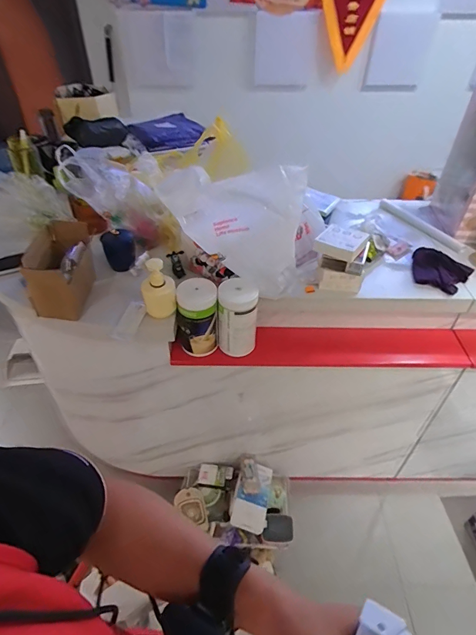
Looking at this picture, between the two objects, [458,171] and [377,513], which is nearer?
[458,171]

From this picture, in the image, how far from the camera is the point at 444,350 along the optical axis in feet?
3.359

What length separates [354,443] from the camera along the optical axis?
1292 millimetres

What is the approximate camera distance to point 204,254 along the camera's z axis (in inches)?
36.37

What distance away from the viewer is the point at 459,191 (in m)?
1.268

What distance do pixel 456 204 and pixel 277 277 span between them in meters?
0.792

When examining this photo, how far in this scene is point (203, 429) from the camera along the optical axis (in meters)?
1.187

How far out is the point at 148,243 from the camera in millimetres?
1010

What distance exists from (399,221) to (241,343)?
759 mm

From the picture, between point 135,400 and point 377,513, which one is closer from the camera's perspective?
point 135,400

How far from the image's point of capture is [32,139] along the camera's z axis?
1.061 metres

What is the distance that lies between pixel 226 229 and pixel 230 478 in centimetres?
88.3

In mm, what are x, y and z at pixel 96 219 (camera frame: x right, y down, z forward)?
(-408, -283, 1104)

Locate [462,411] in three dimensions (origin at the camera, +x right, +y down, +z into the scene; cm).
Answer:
(70.4, 29.6, 120.7)

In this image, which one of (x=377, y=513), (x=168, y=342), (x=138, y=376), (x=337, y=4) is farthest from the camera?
(x=337, y=4)

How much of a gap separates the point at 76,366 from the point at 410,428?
1.046 meters

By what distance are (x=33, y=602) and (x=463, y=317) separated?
3.788 feet

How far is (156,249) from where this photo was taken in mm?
1033

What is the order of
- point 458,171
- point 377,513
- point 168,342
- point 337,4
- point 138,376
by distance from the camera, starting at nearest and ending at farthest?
1. point 168,342
2. point 138,376
3. point 458,171
4. point 377,513
5. point 337,4

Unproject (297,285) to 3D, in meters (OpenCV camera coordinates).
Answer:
(0.152, -0.082, 0.988)

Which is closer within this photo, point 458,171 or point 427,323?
point 427,323

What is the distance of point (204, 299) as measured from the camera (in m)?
0.856

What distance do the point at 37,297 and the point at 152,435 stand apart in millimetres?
620
